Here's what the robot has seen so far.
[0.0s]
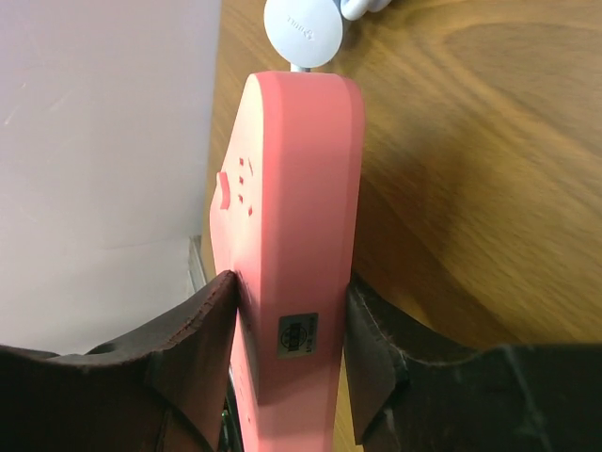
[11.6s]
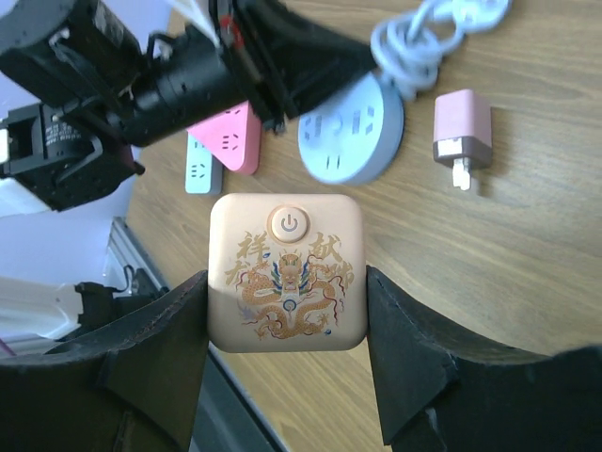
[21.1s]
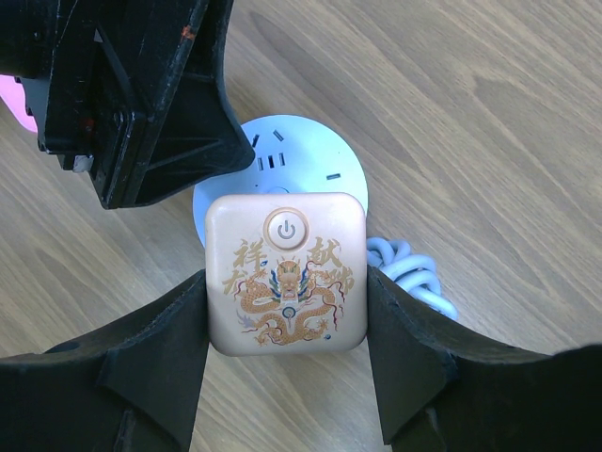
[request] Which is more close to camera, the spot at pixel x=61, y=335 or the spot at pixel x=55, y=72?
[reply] spot at pixel x=55, y=72
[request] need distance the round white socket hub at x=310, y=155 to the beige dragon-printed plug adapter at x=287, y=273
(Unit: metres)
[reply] 0.102
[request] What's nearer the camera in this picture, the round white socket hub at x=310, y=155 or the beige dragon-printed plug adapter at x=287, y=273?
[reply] beige dragon-printed plug adapter
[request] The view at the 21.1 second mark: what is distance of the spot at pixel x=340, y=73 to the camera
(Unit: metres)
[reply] 0.245
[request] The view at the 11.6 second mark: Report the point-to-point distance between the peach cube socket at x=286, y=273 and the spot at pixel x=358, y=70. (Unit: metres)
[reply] 0.220
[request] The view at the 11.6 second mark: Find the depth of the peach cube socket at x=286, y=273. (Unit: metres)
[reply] 0.126
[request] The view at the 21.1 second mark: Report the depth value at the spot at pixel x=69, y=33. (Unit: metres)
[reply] 0.109
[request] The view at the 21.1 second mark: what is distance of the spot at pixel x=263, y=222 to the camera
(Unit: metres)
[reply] 0.126
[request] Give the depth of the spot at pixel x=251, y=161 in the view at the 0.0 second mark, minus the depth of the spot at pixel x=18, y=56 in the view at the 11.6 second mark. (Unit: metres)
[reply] -0.105
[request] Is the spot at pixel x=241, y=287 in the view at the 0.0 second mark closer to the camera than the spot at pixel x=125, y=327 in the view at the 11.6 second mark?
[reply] No.
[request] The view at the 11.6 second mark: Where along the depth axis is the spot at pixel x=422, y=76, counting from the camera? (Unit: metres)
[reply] 0.280
